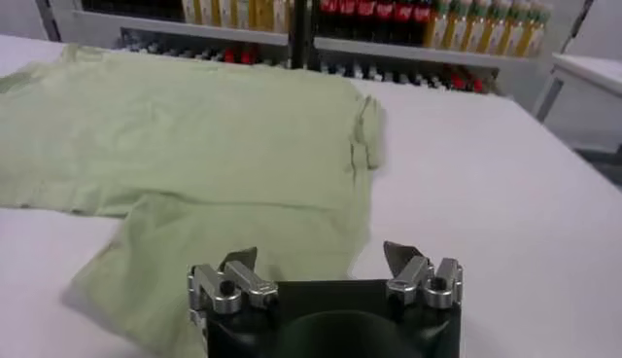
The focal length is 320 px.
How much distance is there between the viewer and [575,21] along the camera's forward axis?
44.74 inches

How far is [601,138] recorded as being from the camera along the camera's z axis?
6.910ft

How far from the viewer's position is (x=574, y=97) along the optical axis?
2.006 m

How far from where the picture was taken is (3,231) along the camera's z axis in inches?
11.34
